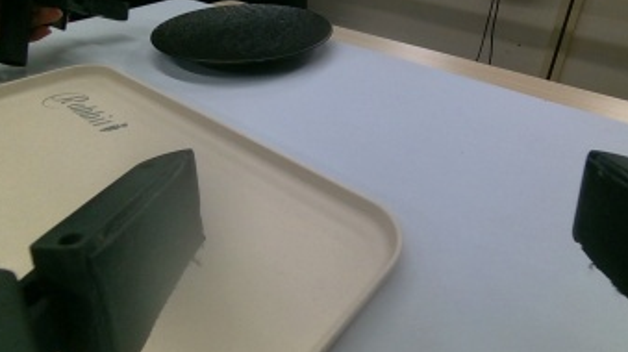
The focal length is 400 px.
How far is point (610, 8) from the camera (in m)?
1.254
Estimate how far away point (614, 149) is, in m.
0.317
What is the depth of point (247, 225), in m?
0.240
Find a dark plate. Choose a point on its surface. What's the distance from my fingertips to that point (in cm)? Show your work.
Where the fingertips would meet: at (381, 162), depth ≈ 11.2 cm
Dark plate: at (239, 37), depth ≈ 49.7 cm
Ahead = object depth - fingertip depth = 49.7 - 11.2 = 38.5 cm
Right of the fingertips ≈ -14.4 cm
Down from the fingertips ≈ -13.1 cm
Total distance = √(ahead² + right² + down²) = √(38.5² + (-14.4)² + (-13.1)²) = 43.1 cm
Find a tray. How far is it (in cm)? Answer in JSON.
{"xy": [299, 254], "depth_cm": 22.3}
